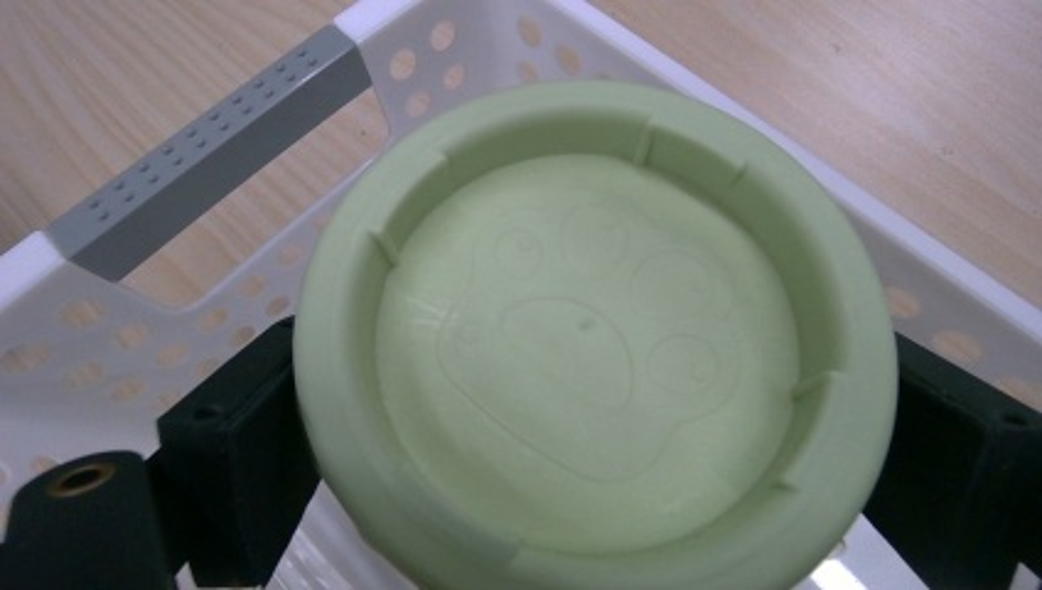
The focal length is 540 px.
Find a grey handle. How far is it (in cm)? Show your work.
Position in the image: (210, 148)
Edge pixels: (73, 260), (358, 54)
Size in the image = sqrt((358 - 73)^2 + (260 - 54)^2) = 352 px
True size ≈ 7.8 cm
Depth = focal length * true size / size in the image = 540 * 7.8 / 352 = 12.0 cm
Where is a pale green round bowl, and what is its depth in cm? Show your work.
Position in the image: (591, 333)
Edge pixels: (296, 335), (890, 335)
Size in the image = 890 - 296 = 594 px
True size ≈ 7.2 cm
Depth = focal length * true size / size in the image = 540 * 7.2 / 594 = 6.5 cm
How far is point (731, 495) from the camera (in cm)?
6.4
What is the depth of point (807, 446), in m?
0.06
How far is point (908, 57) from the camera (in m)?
0.22
